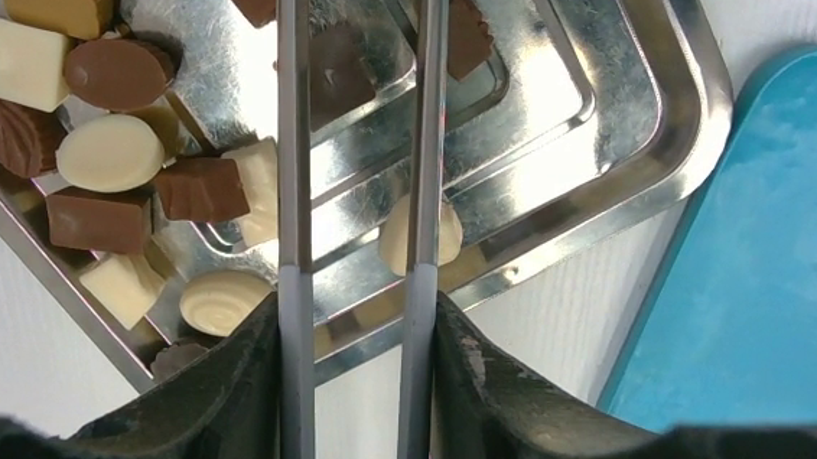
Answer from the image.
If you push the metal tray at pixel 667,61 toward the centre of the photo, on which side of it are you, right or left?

Right

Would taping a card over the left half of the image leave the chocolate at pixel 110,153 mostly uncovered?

No

